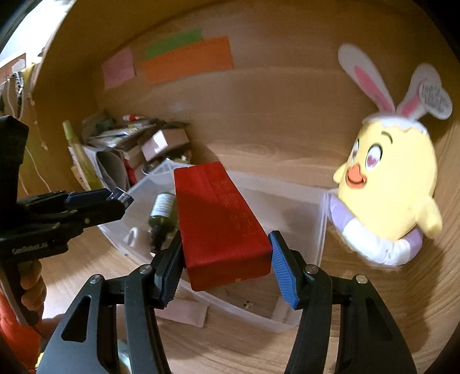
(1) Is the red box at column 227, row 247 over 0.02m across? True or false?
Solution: true
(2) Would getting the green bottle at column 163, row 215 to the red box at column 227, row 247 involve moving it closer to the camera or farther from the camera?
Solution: closer
